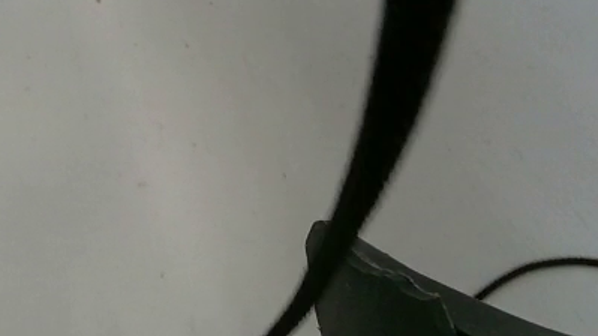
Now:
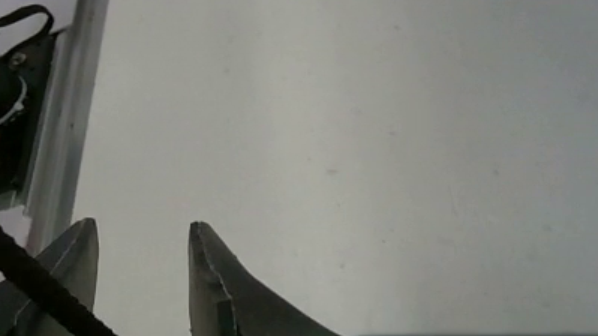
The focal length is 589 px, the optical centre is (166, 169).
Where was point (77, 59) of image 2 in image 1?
out of view
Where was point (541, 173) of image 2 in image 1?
[319, 173]
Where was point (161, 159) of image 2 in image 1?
out of view
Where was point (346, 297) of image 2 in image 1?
[169, 304]
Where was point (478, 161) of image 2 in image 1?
[269, 165]
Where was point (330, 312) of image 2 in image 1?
[156, 321]
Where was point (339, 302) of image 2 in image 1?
[163, 309]
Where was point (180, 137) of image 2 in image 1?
out of view
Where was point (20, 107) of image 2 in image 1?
out of view
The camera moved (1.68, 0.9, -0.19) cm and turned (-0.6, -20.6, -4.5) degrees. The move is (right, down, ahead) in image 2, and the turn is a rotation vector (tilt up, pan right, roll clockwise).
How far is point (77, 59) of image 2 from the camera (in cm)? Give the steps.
In image 1: out of view, so can't triangulate
Estimated depth ~ 60.8 cm
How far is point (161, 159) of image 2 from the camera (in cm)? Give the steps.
In image 1: out of view, so can't triangulate
Estimated depth ~ 45.6 cm
